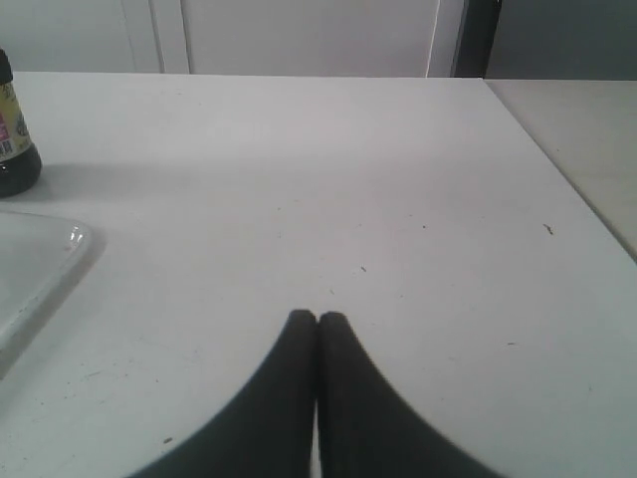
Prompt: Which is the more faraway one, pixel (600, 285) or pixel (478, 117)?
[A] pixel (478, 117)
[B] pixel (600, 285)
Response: A

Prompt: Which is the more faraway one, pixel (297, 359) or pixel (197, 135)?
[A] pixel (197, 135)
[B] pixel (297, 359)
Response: A

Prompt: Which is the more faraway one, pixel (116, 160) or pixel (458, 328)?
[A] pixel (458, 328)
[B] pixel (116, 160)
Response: B

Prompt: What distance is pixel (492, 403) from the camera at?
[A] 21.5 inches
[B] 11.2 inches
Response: B

